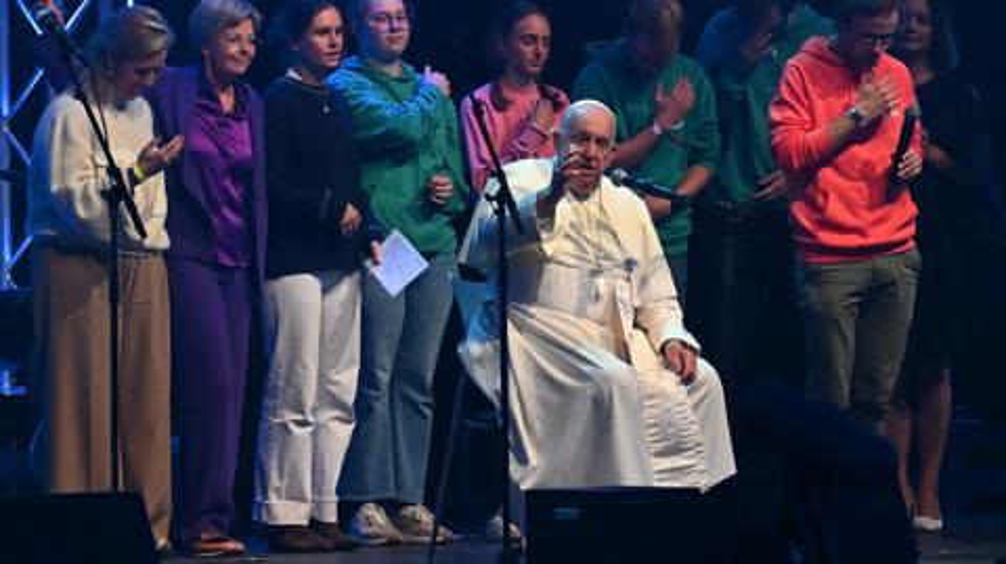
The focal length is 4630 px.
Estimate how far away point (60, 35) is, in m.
14.484
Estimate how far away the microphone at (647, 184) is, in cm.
1657.8
